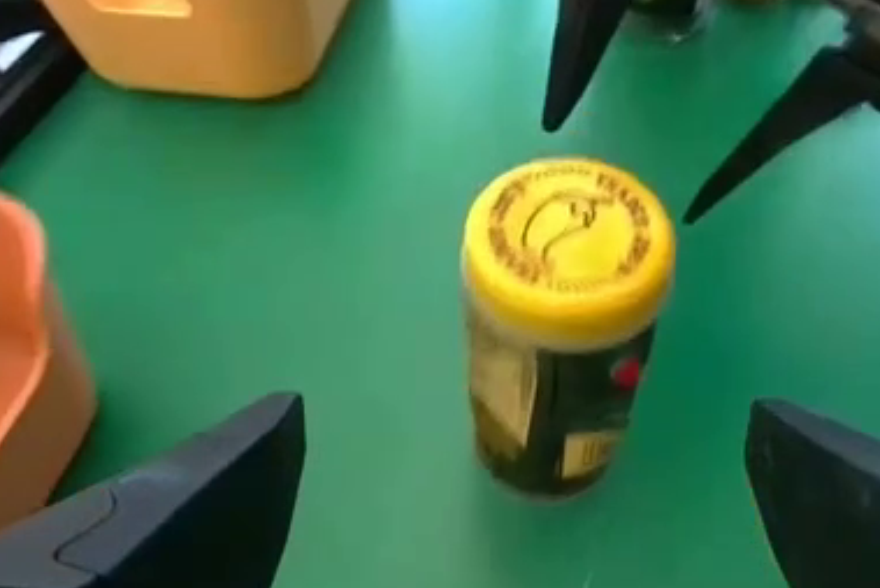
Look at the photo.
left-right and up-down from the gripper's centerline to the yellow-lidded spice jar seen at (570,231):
right by 16 mm, up by 10 mm
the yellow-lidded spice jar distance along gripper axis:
79 mm
